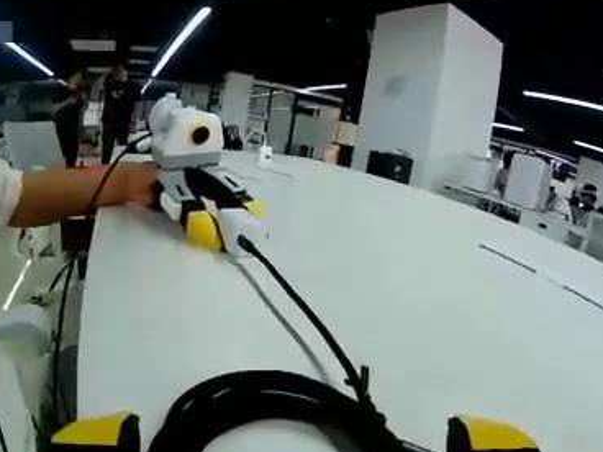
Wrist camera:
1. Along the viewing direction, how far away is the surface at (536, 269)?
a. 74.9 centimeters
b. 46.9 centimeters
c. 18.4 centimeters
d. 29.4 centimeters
b
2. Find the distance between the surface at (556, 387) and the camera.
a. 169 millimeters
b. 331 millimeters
a
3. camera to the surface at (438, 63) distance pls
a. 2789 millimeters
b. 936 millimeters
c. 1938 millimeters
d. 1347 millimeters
a
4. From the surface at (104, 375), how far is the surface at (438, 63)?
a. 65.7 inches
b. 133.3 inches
b
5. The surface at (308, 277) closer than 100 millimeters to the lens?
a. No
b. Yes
a
